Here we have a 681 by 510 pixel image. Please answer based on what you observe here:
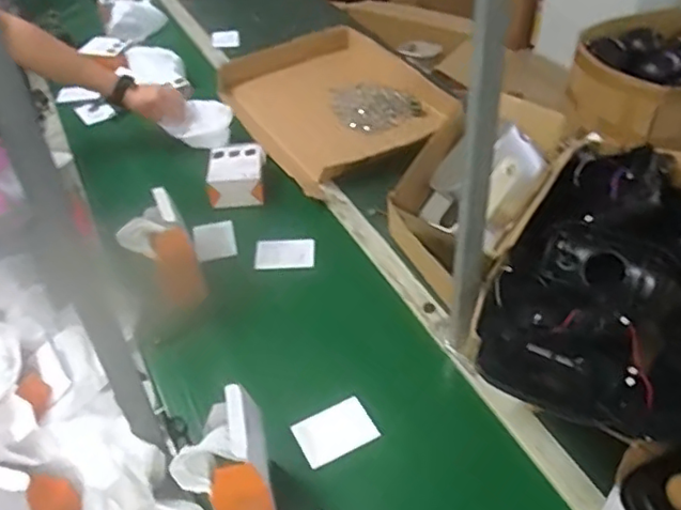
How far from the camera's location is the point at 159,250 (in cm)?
95.8

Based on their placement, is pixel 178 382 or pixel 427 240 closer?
pixel 178 382

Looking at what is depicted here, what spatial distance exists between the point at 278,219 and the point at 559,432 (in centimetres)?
59.6

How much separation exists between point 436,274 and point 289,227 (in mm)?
286

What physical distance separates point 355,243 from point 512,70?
4.249 feet

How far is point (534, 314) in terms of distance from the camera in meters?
0.798

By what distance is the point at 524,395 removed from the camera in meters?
0.707

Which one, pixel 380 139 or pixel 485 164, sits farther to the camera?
pixel 380 139

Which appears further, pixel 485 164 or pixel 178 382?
pixel 178 382

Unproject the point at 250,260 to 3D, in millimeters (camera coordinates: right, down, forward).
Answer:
(-155, 9, 1113)

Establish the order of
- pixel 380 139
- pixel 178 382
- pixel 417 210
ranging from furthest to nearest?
pixel 380 139 → pixel 417 210 → pixel 178 382

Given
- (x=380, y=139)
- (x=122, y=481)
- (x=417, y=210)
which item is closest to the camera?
(x=122, y=481)

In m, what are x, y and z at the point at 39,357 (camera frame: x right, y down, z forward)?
(-0.373, 0.127, 0.800)

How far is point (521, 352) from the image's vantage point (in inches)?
28.59

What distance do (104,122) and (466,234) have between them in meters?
0.963

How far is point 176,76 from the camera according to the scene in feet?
4.772

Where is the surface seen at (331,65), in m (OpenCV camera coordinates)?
(-0.020, -0.442, 1.502)

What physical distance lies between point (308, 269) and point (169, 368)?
29.0 centimetres

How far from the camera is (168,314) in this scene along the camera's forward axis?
974 mm

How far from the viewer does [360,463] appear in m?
0.817

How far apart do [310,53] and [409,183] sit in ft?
2.369

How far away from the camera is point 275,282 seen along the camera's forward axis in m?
1.078

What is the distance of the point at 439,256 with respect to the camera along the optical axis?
3.284 feet
